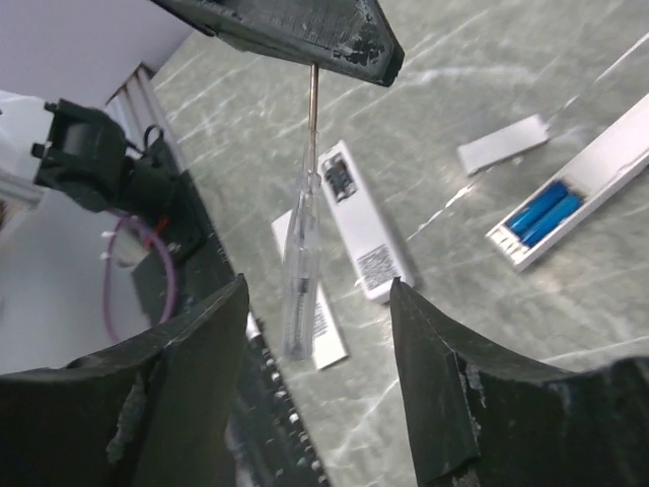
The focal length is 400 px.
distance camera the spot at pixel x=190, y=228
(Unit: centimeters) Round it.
approximately 45 centimeters

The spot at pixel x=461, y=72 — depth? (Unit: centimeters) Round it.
approximately 34 centimeters

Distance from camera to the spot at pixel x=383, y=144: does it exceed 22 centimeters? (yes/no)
yes

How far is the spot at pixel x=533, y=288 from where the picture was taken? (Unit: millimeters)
approximately 263 millimeters

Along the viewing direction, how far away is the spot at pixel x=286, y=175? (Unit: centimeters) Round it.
approximately 41 centimeters

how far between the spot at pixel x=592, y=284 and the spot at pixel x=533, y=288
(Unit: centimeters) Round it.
approximately 3 centimeters

